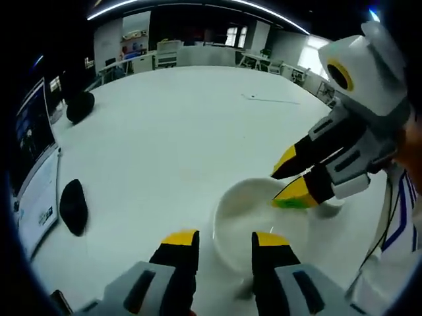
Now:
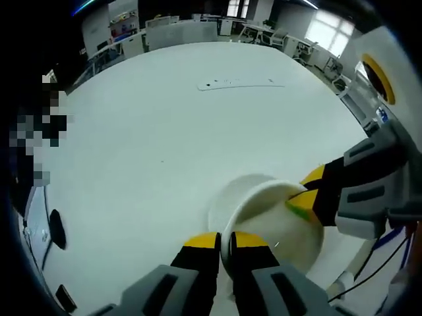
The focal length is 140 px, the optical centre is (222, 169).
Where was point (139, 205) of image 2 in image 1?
[232, 167]
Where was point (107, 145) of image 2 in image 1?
[174, 122]
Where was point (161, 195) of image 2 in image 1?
[253, 160]
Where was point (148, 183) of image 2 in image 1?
[237, 151]
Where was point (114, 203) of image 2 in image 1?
[198, 167]
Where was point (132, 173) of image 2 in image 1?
[216, 143]
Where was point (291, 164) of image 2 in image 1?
hidden
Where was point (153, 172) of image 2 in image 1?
[239, 144]
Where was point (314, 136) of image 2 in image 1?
hidden
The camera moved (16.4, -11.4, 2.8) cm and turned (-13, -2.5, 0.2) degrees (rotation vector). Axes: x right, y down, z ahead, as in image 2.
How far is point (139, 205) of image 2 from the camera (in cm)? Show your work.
Match in image 1: (232, 167)
Lens distortion: too large to triangulate
Estimated depth ≈ 19.6 cm
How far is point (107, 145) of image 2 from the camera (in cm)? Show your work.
Match in image 1: (174, 122)
Lens distortion: too large to triangulate
Estimated depth ≈ 23.5 cm
